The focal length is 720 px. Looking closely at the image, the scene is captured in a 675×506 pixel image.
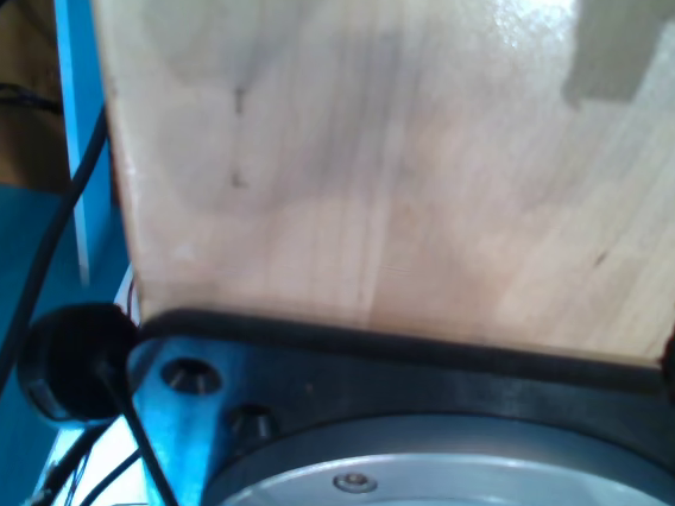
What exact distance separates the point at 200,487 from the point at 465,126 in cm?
9.9

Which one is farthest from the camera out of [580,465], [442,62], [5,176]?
[5,176]

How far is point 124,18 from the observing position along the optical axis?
0.10 m

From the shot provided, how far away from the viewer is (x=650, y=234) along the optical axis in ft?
0.39

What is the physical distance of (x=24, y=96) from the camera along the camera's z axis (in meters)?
1.29

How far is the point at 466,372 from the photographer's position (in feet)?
0.45

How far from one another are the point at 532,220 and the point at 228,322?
6.0cm

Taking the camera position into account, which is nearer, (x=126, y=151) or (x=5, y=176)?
(x=126, y=151)

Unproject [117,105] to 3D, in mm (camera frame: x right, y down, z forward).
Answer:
(-33, -22, 110)

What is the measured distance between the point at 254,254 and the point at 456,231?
0.04 m

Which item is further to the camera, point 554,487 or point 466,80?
point 554,487

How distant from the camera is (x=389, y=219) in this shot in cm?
12.0

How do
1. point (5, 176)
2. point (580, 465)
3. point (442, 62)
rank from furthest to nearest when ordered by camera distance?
point (5, 176) → point (580, 465) → point (442, 62)

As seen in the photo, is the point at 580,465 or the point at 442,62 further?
the point at 580,465

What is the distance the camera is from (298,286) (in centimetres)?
13.3

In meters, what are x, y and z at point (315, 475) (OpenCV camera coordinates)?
(-0.004, 0.043, 0.140)

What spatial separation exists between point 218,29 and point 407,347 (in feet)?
0.23

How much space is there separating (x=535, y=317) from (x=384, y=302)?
0.03 meters

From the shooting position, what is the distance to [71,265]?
1.38 m

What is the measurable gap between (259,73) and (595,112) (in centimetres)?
4.8

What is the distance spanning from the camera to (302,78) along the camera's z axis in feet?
0.34

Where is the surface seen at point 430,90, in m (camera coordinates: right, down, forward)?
(0.013, -0.023, 0.103)

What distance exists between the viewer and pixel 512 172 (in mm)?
111
